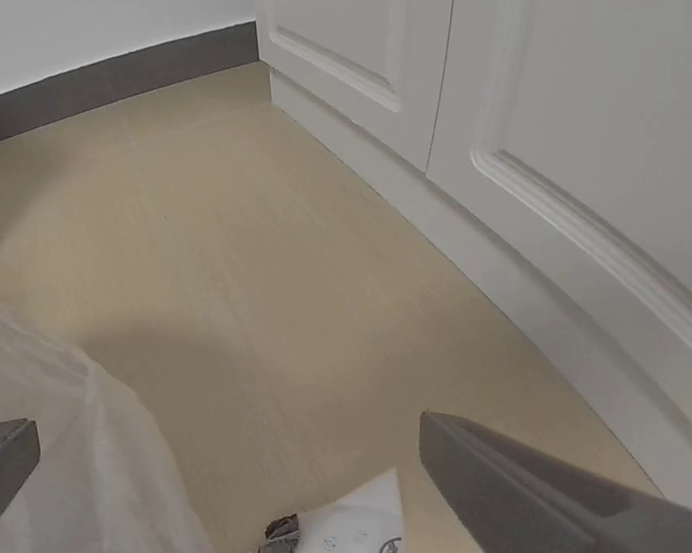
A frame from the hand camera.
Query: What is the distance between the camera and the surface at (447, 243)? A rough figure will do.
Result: Close to 46 centimeters.
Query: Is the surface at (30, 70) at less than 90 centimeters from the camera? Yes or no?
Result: Yes
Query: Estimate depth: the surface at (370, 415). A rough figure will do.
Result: Close to 35 centimeters.
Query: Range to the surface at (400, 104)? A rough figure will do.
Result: I'd say 41 centimeters.
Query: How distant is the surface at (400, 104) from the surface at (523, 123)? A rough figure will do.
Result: Looks like 15 centimeters.
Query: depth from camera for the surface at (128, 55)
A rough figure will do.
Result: 65 centimeters from the camera.
